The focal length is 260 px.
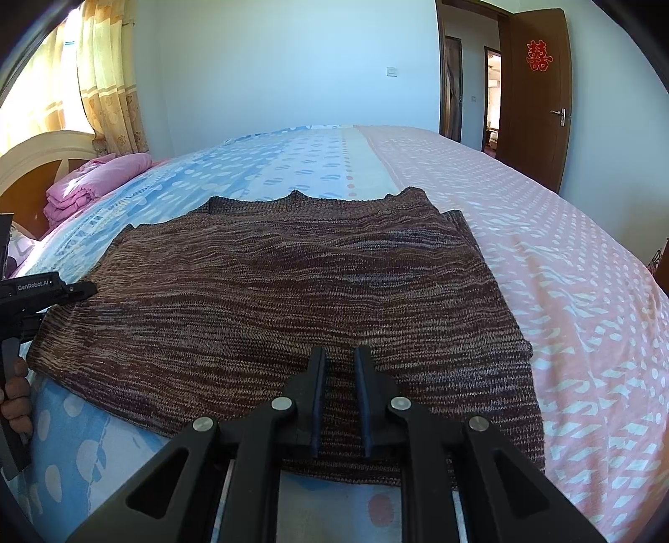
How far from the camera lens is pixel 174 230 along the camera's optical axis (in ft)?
0.810

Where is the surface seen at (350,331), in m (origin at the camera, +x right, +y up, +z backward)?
(0.007, -0.023, -0.131)

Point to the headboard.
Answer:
(37, 166)

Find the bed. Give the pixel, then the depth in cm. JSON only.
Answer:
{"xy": [543, 259], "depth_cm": 17.9}

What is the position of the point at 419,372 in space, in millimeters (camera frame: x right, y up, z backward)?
(38, -39, -109)

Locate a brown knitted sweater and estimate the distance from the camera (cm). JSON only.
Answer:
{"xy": [284, 292], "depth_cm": 15.4}

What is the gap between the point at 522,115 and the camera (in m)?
1.482

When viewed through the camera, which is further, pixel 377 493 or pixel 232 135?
pixel 232 135

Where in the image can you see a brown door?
[539,84]

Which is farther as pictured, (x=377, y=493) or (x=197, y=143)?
(x=197, y=143)

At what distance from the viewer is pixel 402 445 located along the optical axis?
0.211ft

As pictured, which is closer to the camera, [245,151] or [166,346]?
[166,346]

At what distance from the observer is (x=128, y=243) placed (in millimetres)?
239

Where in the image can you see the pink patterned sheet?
(564, 292)

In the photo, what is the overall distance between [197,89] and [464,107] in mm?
3570

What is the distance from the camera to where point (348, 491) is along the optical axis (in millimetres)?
76

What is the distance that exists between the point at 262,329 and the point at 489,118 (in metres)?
4.602

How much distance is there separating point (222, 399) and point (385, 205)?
0.677 ft

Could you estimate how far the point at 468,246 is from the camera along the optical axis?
6.53 inches

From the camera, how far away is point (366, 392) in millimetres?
86

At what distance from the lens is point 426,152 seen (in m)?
0.520

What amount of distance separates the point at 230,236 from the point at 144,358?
4.99 inches
